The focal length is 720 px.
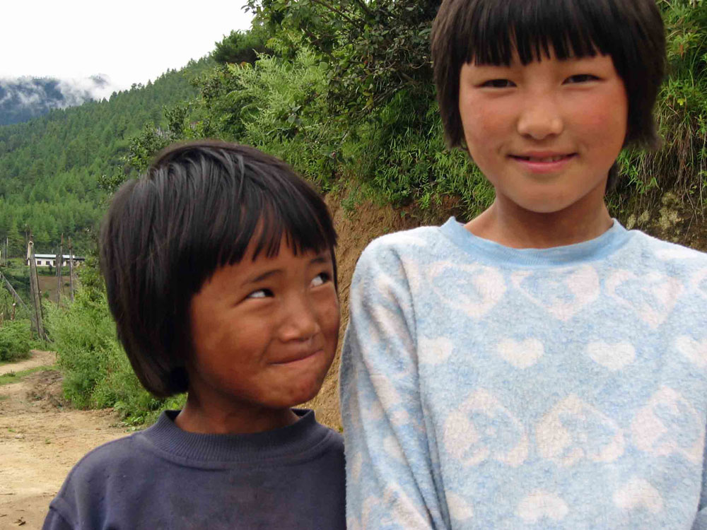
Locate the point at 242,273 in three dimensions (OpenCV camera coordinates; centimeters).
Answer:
(-20, 1, 129)

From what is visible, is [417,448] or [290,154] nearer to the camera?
[417,448]

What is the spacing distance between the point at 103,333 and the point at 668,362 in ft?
43.8

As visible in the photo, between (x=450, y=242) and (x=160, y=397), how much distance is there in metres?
0.72

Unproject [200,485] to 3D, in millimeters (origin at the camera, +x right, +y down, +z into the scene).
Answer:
(-280, 402, 1320)

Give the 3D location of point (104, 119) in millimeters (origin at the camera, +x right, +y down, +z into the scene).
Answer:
(-26737, -15708, 77750)

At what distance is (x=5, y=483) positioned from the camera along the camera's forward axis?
7.29 m

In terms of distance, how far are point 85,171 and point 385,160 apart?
6886cm

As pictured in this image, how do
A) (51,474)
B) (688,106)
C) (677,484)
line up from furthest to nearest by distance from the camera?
(51,474), (688,106), (677,484)

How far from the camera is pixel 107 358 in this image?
13.2 m

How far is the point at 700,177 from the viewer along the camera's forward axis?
3.13 m

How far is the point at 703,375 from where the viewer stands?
1.14 m

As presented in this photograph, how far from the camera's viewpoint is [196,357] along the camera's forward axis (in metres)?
1.38

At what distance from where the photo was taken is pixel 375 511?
1.16 meters

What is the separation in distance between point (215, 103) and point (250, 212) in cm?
1122

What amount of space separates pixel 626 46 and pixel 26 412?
1583cm

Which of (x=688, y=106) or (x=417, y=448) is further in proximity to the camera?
(x=688, y=106)

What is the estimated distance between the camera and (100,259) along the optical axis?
1.48m

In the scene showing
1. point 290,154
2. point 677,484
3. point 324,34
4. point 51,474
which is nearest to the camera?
point 677,484

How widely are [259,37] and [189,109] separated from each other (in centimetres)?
219

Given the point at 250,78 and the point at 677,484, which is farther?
the point at 250,78

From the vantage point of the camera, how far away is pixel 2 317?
119ft

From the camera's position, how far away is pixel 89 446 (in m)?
9.26
